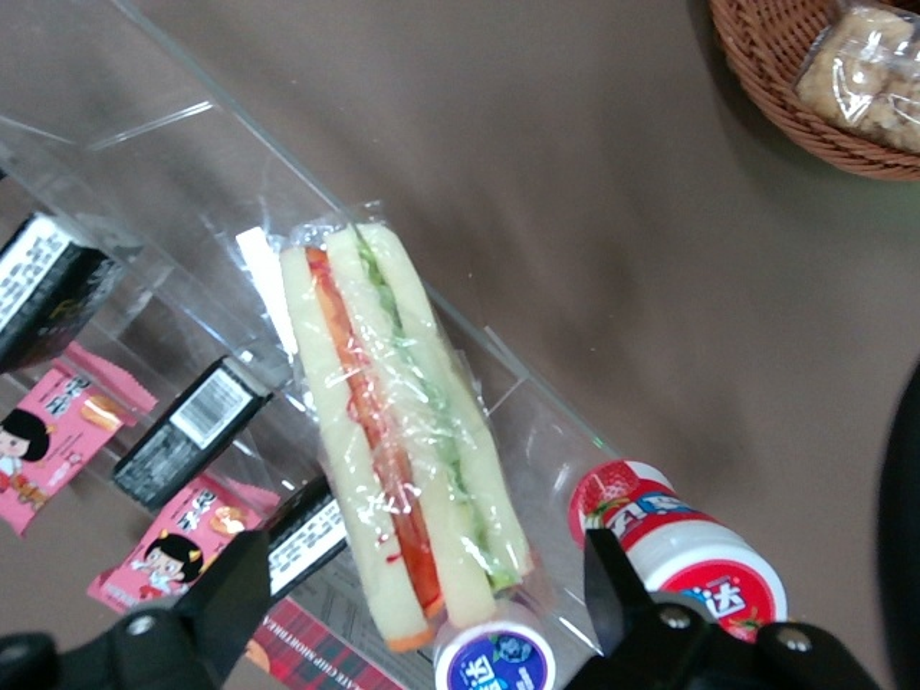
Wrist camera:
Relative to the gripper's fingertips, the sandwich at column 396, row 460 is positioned 11 millimeters to the left, 19 millimeters up and 8 millimeters forward.
